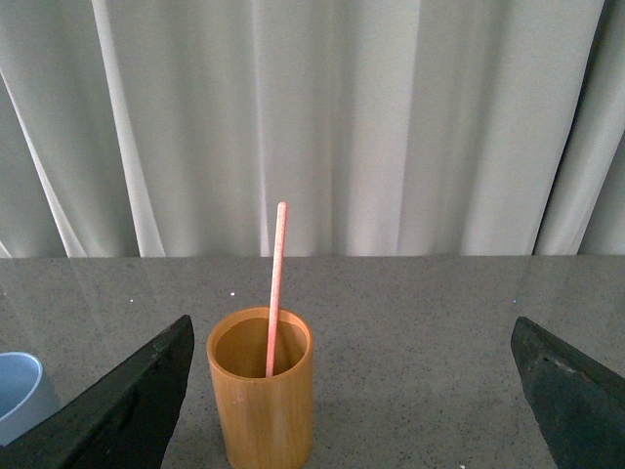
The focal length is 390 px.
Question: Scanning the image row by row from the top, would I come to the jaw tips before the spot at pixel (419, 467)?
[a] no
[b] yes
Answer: b

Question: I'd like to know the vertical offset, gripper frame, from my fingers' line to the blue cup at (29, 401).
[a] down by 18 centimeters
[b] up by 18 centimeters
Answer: a

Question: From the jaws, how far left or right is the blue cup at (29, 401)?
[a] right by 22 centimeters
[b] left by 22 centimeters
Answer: b

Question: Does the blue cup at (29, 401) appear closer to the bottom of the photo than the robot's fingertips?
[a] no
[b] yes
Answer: b

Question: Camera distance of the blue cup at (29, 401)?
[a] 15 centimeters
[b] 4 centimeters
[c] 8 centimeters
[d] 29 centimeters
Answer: d

